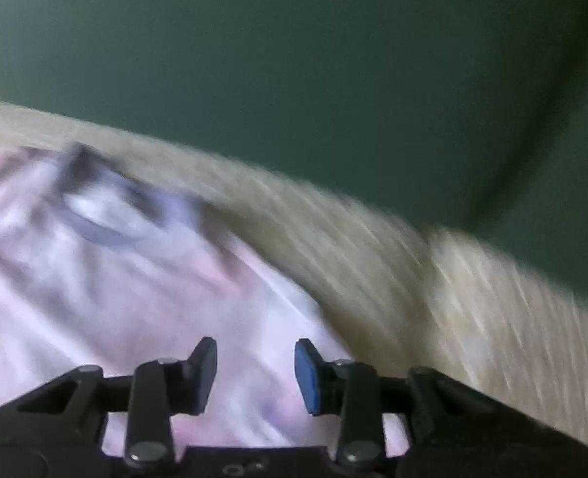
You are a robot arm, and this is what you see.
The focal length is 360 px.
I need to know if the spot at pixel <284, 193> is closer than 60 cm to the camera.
Yes.
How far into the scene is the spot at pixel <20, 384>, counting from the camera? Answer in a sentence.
From where the picture was taken, the spot at pixel <20, 384> is about 19.6 cm away.
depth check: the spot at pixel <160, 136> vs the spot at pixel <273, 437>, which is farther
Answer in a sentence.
Seen from the camera, of the spot at pixel <160, 136> and the spot at pixel <273, 437> the further one is the spot at pixel <160, 136>.
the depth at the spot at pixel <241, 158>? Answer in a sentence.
The distance from the camera to the spot at pixel <241, 158> is 31.3 cm.
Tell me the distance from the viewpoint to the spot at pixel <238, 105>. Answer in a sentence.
The distance from the camera to the spot at pixel <238, 105> is 26.7 cm.
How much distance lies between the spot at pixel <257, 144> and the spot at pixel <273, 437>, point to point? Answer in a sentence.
The distance of the spot at pixel <257, 144> from the spot at pixel <273, 437> is about 22.2 cm.
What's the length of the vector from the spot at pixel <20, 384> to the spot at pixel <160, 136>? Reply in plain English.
Straight-line distance, the spot at pixel <20, 384> to the spot at pixel <160, 136>: 25.1 cm.
